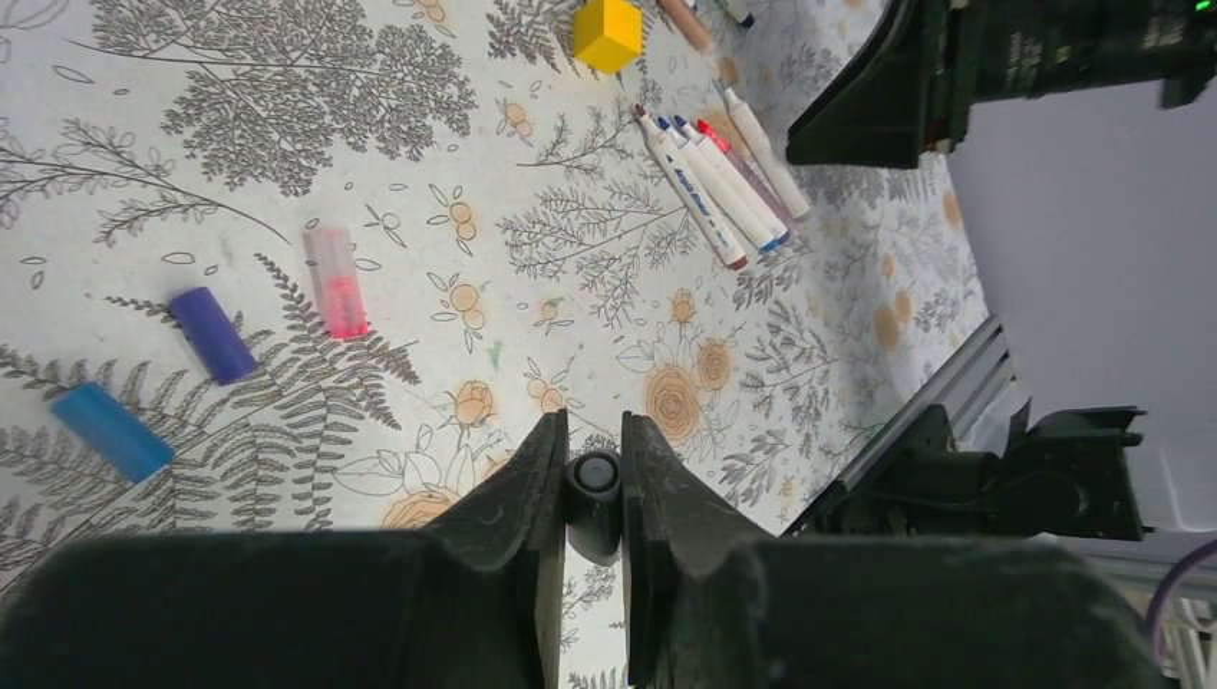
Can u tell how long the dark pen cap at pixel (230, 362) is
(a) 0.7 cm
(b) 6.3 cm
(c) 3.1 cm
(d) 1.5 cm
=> c
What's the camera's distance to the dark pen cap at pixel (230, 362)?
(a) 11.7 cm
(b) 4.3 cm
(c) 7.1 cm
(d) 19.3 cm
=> d
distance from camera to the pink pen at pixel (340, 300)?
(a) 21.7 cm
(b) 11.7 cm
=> a
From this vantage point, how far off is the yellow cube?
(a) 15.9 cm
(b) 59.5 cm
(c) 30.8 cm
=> c
